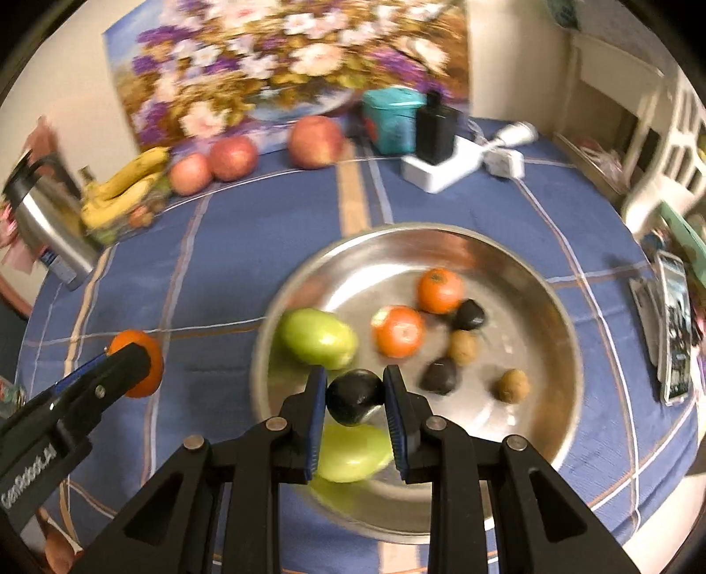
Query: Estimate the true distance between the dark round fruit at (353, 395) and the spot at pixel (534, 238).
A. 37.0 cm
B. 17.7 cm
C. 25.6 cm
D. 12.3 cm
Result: C
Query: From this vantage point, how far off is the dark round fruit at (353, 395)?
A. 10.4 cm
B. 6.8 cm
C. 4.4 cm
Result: A
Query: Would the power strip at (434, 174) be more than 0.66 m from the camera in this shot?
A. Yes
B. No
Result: B
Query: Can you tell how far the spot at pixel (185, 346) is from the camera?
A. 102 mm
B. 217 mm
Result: B
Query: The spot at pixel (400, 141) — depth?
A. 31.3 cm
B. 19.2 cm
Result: A
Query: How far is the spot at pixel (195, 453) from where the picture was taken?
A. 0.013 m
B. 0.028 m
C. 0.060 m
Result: C
